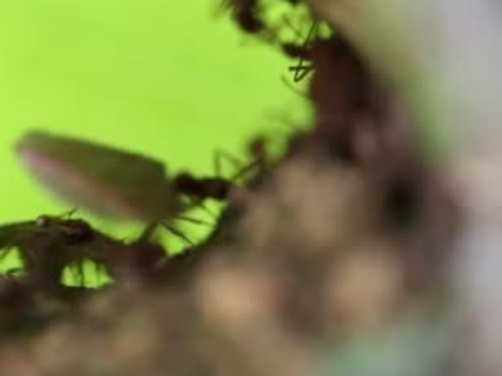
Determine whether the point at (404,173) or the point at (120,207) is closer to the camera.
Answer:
point at (404,173)
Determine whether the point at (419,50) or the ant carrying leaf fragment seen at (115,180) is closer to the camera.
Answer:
point at (419,50)
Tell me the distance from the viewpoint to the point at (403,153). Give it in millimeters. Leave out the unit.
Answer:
147
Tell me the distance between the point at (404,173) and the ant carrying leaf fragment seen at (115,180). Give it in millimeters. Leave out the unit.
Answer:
31
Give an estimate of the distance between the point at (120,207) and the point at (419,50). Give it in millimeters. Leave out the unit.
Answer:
36
